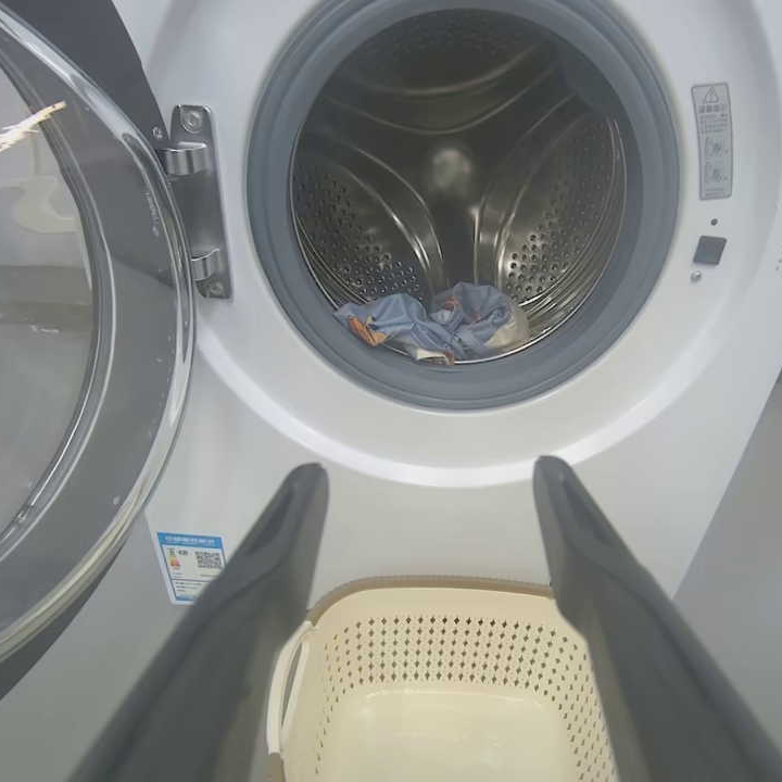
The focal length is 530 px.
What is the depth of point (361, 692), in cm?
54.9
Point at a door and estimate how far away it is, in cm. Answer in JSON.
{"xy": [126, 326], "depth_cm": 29.4}
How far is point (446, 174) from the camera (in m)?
0.71
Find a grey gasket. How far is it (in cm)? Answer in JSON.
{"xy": [273, 218], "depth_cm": 40.1}
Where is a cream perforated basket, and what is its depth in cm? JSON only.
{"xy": [445, 651], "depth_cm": 55.7}
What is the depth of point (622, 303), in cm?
44.5
